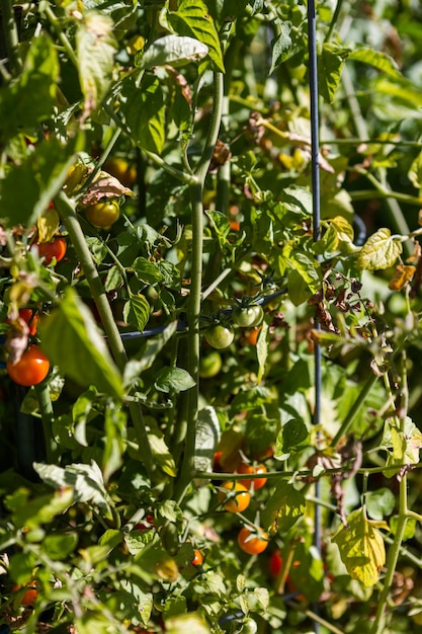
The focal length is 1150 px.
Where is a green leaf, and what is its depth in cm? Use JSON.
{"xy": [79, 346], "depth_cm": 60.5}
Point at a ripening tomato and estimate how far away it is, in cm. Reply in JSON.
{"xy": [29, 367], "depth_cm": 78.7}
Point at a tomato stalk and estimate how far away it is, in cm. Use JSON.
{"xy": [197, 286], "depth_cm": 80.5}
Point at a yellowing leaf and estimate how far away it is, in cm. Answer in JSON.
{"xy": [361, 547], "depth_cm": 82.8}
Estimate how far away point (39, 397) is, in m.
0.868
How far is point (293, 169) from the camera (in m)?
1.071
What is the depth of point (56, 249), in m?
0.820
